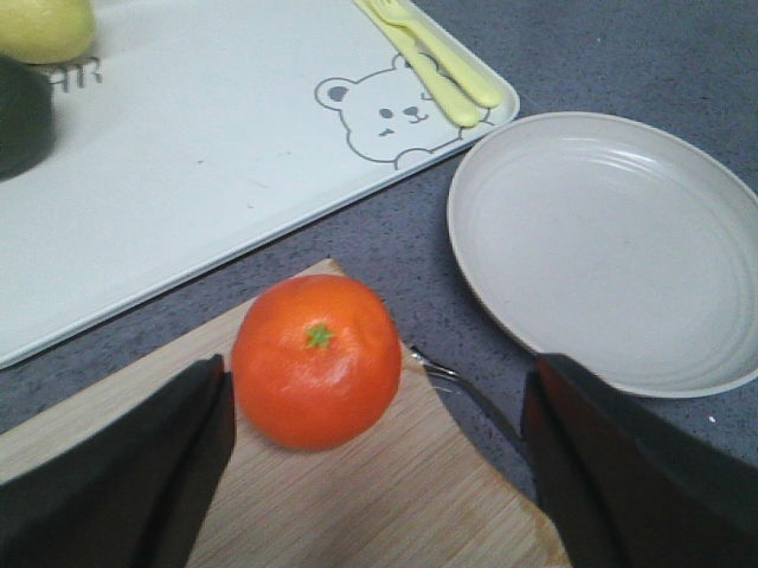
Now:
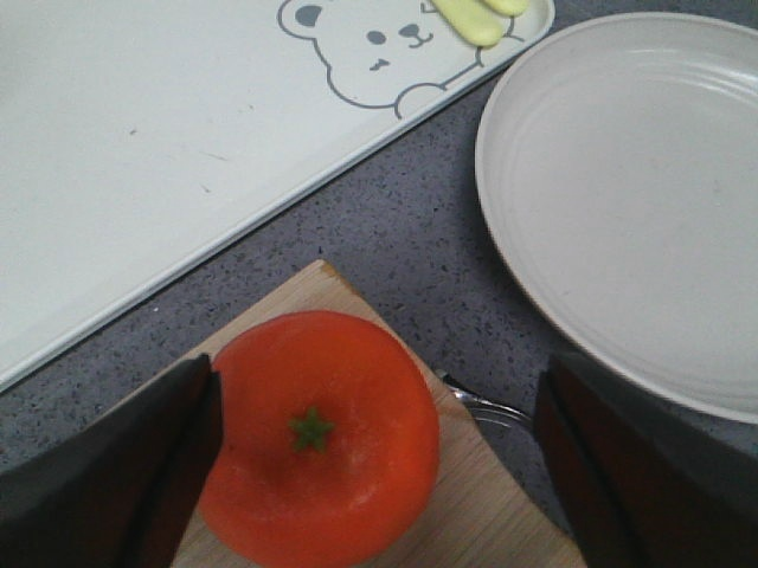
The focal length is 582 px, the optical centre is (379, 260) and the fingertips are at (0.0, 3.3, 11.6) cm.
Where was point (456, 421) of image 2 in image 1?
[415, 375]
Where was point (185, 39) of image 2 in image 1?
[244, 102]
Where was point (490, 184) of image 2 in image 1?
[458, 221]
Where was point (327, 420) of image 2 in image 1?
[330, 332]
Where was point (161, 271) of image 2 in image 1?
[212, 256]
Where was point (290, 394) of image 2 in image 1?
[307, 315]
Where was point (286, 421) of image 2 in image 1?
[303, 330]
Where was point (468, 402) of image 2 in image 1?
[425, 365]
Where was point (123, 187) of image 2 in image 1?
[189, 199]
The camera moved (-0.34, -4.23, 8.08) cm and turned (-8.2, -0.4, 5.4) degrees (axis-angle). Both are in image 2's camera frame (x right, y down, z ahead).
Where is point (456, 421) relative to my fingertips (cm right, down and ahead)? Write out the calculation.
In image 1: (415, 375)
Lens distortion: small
Corrected for the turn = (415, 375) rotated by (8.2, 0.4, -5.4) degrees = (425, 286)
Shift in y = 286 − 421 = -135 px
Pixels from centre = 286 − 260 = 26 px
Depth = (focal length × move down − pixels from centre × move ahead) / shift = (582 × (-4.23) − 26 × 8.08) / (-135) = (-2461.86 − 210.08) / (-135) = -2671.94 / (-135) = 19.8 cm
Right of the camera = (x − centre x) × depth / focal length = (456 − 379) × 19.8 / 582 = 2.6 cm
Down from the camera = (y − centre y) × depth / focal length = (421 − 260) × 19.8 / 582 = 5.5 cm
Offset = (right, down, depth) − fingertips = (2.6, 5.5, 19.8) − (0.0, 3.3, 11.6) = (2.6, 2.2, 8.2) cm
Would closing now pinch that exact spot? no
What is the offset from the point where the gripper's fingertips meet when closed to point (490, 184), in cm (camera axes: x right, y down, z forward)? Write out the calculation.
In image 1: (458, 221)
Lens distortion: small
Corrected for the turn = (458, 221) rotated by (8.2, 0.4, -5.4) degrees = (456, 128)
Shift in y = 128 − 184 = -56 px
Pixels from centre = 128 − 260 = -132 px
Depth = (focal length × move down − pixels from centre × move ahead) / shift = (582 × (-4.23) − (-132) × 8.08) / (-56) = (-2461.86 − (-1066.56)) / (-56) = -1395.3 / (-56) = 24.9 cm
Right of the camera = (x − centre x) × depth / focal length = (490 − 379) × 24.9 / 582 = 4.7 cm
Down from the camera = (y − centre y) × depth / focal length = (184 − 260) × 24.9 / 582 = -3.3 cm
Offset = (right, down, depth) − fingertips = (4.7, -3.3, 24.9) − (0.0, 3.3, 11.6) = (4.7, -6.6, 13.3) cm
Would closing now pinch that exact spot? no
